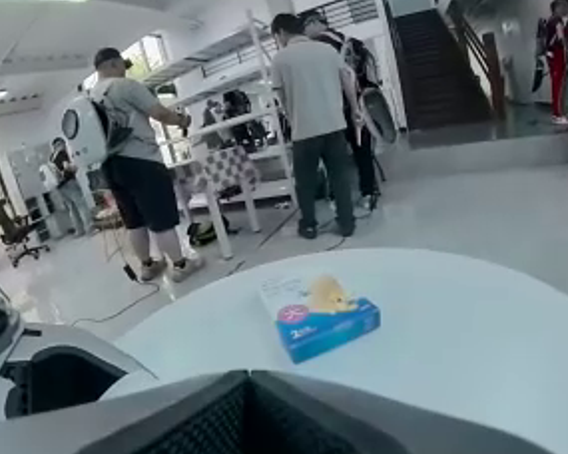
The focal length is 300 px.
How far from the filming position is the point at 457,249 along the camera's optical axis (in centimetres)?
155.8

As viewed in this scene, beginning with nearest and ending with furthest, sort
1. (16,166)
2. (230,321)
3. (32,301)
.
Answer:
(230,321) → (32,301) → (16,166)

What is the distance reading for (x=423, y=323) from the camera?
0.25m

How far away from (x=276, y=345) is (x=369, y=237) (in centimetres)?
179.0

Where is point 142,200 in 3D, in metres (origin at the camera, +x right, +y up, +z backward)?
(-0.881, 0.168, -1.750)

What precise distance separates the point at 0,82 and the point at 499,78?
7089 mm

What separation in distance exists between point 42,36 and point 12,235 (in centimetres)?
279.5

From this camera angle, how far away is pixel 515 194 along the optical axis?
199.4cm

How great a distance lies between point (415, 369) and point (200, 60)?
367.0 cm

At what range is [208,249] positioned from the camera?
7.932 feet

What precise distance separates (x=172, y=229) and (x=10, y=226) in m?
3.51

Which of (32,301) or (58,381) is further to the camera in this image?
(32,301)

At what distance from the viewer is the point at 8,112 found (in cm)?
380.2

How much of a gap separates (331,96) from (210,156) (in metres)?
0.90

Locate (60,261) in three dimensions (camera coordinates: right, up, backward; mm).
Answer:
(-2699, -435, -3086)

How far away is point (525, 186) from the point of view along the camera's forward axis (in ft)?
6.78

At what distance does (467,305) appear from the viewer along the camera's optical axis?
0.25 m

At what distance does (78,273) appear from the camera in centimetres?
257.8

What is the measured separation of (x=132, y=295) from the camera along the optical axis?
6.229 feet

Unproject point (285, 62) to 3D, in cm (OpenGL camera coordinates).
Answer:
(2.6, 104.1, -176.8)

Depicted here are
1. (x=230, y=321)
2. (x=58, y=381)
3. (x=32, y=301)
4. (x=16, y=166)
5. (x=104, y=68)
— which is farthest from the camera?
(x=16, y=166)

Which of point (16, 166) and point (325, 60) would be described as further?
point (16, 166)
